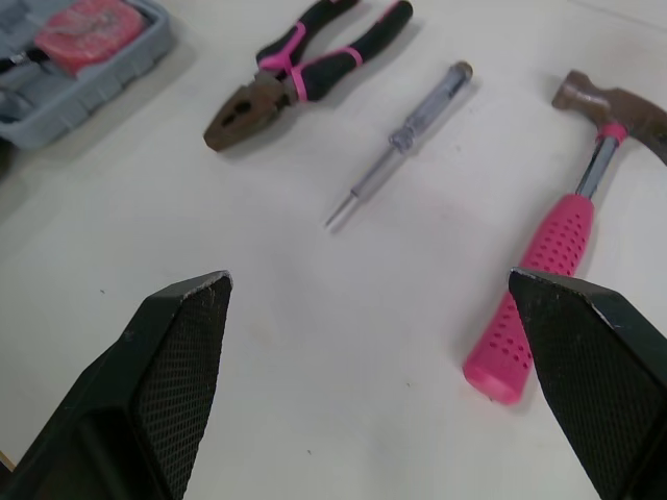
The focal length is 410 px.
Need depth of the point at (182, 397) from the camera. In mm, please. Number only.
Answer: 70
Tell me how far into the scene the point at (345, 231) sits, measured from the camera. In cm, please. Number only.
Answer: 20.0
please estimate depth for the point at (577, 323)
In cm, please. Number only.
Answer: 7.4
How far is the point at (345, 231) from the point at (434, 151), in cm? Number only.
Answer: 6.9
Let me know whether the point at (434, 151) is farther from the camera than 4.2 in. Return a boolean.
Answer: True
